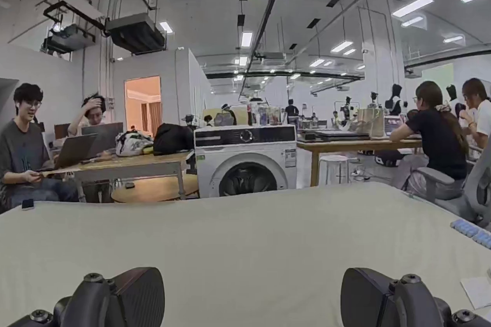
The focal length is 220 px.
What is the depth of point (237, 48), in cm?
761.3
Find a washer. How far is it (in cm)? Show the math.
Location: (240, 158)
Edge pixels: (196, 162), (295, 156)
Size in the image = sqrt((295 - 196)^2 + (162 - 156)^2) = 99 px
Real size ≈ 57.4 cm
Depth = focal length * real size / size in the image = 220 * 57.4 / 99 = 127.6 cm
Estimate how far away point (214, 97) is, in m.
7.737
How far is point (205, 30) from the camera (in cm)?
715.1
